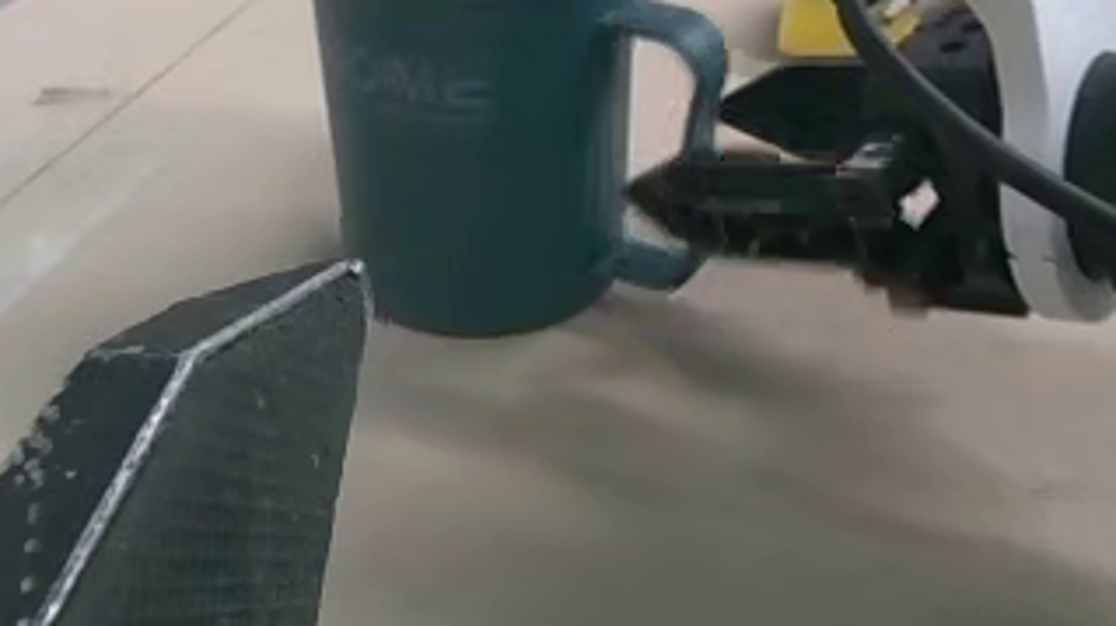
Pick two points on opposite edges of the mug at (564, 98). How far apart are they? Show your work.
Real size ≈ 9.3 cm
Edge pixels: (329, 129), (725, 78)
Size in the image = sqrt((725 - 329)^2 + (129 - 78)^2) = 399 px
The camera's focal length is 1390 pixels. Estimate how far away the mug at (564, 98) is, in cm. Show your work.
Distance = focal length * real size / size in the image = 1390 * 9.3 / 399 = 32.4 cm
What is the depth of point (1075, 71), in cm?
25.9
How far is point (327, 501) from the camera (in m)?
0.091
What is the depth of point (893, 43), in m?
0.254
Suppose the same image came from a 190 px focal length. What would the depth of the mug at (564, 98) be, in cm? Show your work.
Distance = focal length * real size / size in the image = 190 * 9.3 / 399 = 4.4 cm
